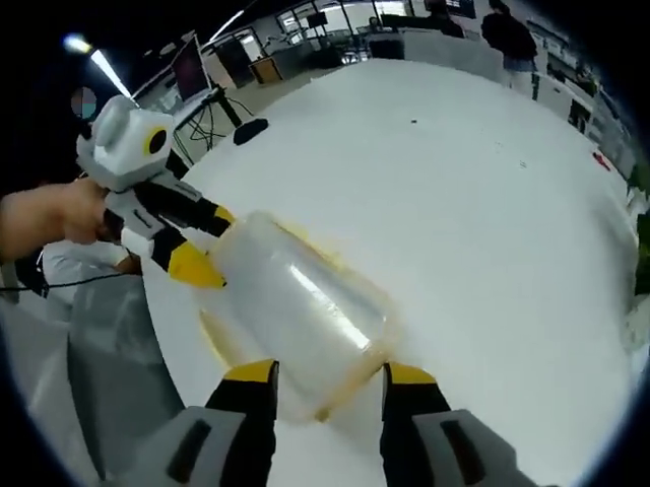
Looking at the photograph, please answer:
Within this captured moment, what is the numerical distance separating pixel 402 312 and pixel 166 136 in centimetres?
27.7

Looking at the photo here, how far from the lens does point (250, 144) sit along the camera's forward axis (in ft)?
1.430

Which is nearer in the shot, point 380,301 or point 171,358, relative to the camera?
point 380,301

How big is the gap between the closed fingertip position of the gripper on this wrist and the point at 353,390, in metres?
0.074

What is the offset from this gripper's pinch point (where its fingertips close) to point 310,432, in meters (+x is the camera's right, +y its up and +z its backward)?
(-0.027, -0.111, -0.026)

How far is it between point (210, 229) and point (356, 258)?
0.523 feet

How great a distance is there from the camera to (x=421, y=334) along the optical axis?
172mm

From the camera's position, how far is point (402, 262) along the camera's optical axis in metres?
0.209

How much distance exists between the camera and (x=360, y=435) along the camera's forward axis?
0.468ft

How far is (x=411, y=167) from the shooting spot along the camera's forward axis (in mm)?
262

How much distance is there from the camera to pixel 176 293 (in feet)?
0.938

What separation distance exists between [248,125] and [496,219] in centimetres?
56.1

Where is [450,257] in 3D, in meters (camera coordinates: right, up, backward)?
(0.129, 0.002, -0.195)

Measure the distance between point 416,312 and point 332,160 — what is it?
254 mm

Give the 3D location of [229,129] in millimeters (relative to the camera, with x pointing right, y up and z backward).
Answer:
(-1415, 1890, -2454)

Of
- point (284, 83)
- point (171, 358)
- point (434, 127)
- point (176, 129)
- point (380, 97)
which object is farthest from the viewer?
point (284, 83)

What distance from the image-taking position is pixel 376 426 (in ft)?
0.471

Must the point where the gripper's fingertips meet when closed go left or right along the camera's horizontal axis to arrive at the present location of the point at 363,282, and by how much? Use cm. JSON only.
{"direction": "right", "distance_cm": 2.6}

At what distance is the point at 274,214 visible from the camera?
0.291 meters

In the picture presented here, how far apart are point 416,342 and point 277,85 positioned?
487.8 centimetres

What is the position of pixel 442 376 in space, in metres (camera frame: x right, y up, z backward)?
(0.103, -0.105, -0.148)

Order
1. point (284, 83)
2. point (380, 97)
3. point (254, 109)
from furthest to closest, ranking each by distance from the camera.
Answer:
point (284, 83) > point (254, 109) > point (380, 97)

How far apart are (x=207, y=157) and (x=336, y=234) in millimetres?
509

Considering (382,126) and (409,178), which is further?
(382,126)

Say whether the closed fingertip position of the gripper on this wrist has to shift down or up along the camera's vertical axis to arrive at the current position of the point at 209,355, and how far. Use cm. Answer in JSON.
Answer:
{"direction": "down", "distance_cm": 6.6}

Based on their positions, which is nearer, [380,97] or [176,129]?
[380,97]

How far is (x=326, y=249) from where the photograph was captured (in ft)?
0.790
